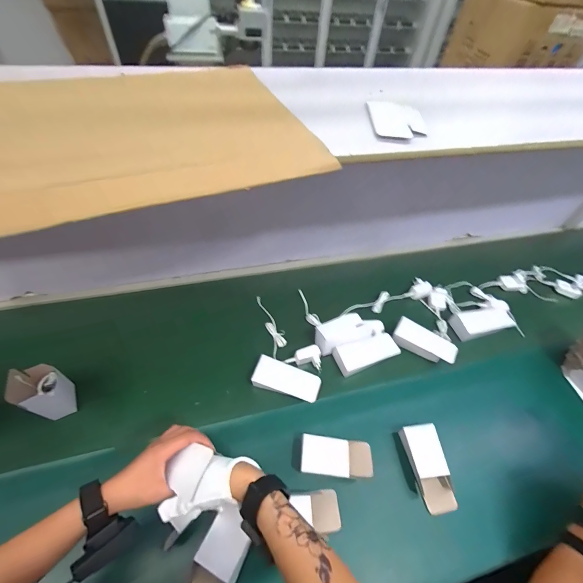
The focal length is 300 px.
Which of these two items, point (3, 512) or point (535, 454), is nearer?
point (3, 512)

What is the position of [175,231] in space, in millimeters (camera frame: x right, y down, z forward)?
(-268, -140, 686)

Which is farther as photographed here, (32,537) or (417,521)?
(417,521)

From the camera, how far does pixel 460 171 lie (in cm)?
74.8

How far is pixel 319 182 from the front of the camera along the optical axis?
0.627 m

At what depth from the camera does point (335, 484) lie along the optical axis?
589 millimetres

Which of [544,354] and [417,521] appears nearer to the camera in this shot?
[417,521]

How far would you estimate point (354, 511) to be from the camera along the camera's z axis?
1.849ft

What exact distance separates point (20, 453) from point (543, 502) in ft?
3.377

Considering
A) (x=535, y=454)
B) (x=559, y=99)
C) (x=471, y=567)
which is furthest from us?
(x=559, y=99)

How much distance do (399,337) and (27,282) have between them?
0.958 meters

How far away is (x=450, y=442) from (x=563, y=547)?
20.6cm

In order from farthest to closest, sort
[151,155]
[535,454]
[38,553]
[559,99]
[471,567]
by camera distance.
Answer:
[559,99], [535,454], [471,567], [151,155], [38,553]

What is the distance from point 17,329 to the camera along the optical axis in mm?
865

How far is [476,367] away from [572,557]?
0.355m

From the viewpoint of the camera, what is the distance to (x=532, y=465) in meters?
0.609

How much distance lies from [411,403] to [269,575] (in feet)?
1.391

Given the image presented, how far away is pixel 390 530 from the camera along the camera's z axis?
1.782 feet

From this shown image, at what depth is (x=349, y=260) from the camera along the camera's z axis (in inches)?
37.83

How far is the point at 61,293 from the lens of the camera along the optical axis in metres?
0.809

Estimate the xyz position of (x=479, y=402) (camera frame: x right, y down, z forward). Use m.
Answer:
(0.436, 0.256, 0.686)

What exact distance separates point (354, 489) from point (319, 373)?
237 mm

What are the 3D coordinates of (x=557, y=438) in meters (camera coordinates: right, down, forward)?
(0.575, 0.317, 0.641)
